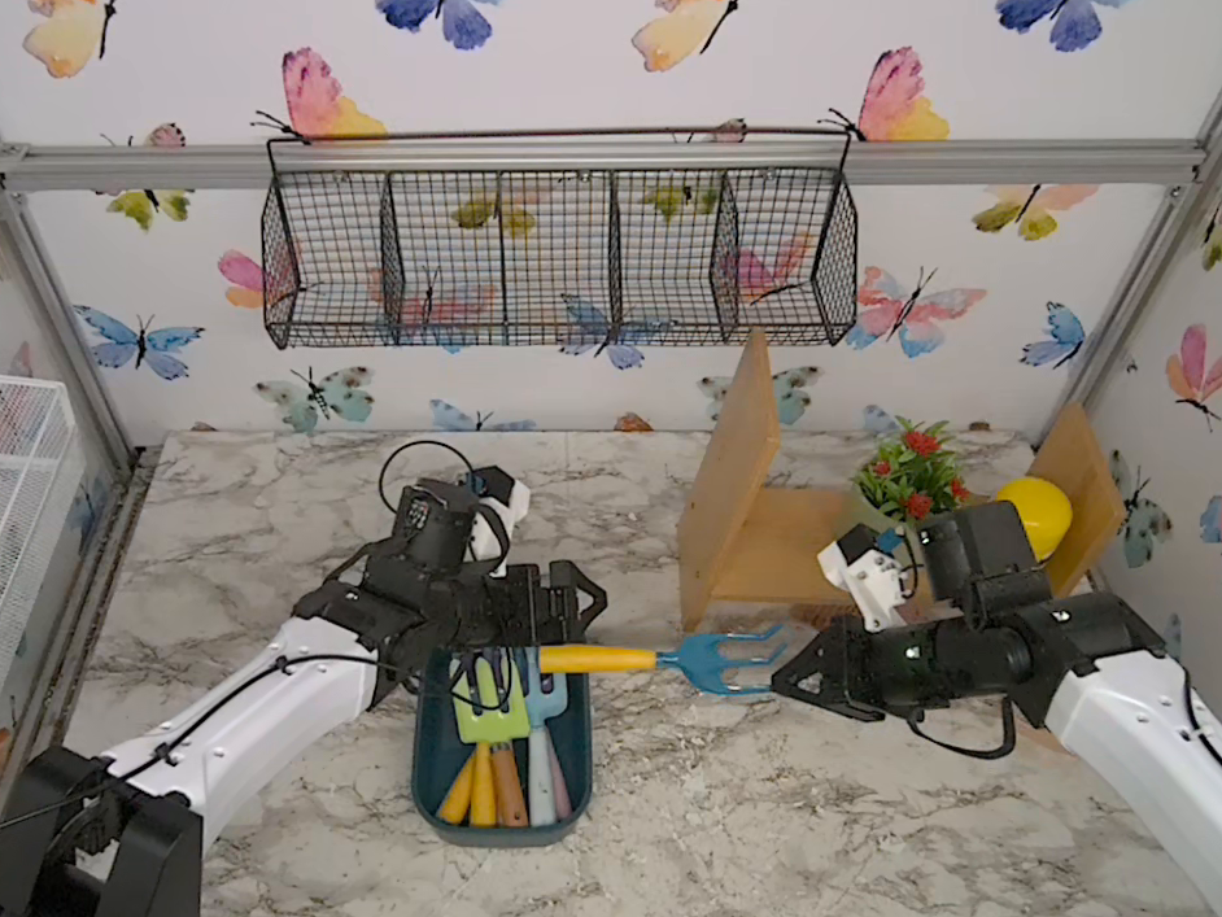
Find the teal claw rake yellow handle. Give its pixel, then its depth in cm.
(483, 765), 91.9 cm
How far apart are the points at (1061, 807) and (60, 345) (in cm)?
115.4
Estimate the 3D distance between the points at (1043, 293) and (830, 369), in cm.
24.1
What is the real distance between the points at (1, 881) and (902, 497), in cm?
78.1
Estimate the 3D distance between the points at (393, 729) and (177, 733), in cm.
48.1
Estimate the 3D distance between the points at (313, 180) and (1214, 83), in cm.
85.3
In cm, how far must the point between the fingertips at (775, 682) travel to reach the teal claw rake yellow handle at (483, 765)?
28.9
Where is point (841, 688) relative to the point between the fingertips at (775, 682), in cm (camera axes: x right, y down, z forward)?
2.1, -1.1, -10.9
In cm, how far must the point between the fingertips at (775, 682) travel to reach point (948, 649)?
16.6
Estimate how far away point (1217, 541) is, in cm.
97.0
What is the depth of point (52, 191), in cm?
99.3
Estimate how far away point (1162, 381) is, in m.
1.048
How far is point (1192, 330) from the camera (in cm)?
100.9
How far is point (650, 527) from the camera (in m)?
1.159
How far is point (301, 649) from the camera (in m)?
0.596
